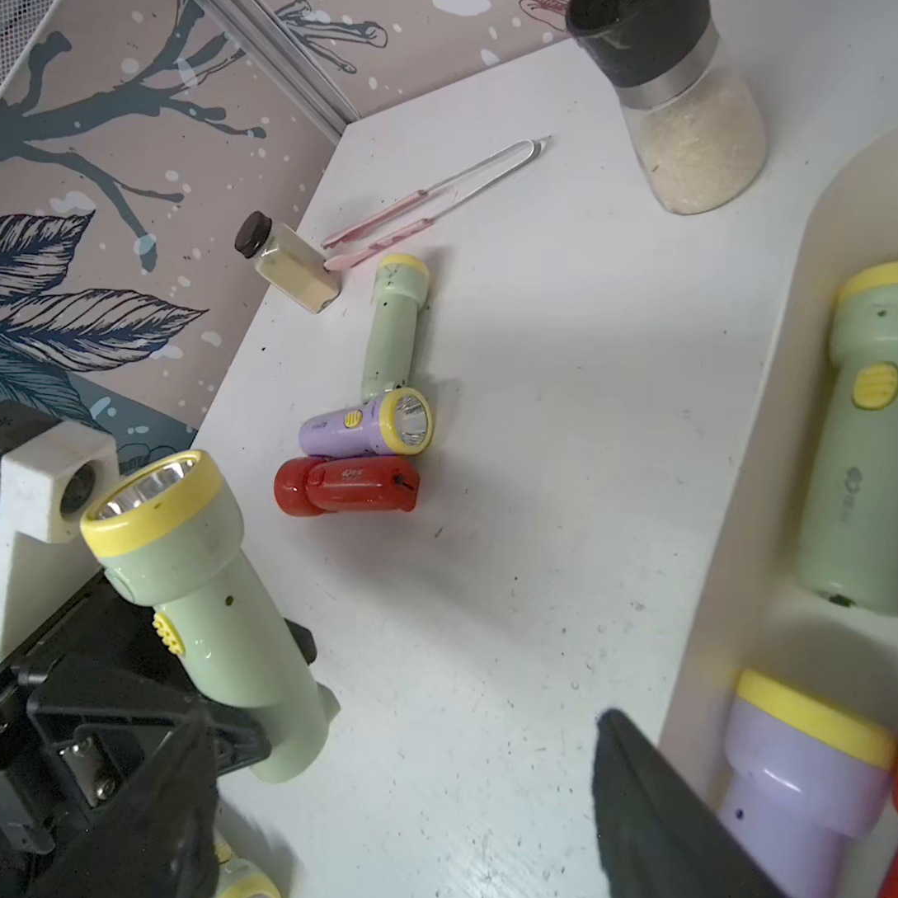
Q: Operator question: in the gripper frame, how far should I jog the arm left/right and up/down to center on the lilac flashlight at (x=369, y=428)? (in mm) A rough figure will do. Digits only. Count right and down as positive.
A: (-29, 94)
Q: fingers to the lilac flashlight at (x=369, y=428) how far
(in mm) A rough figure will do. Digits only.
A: 309
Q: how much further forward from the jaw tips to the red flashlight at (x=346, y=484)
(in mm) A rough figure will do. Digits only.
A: 273
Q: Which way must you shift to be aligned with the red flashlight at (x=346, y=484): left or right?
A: left
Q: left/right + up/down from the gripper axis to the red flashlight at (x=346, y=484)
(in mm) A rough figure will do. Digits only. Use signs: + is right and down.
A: (-44, 126)
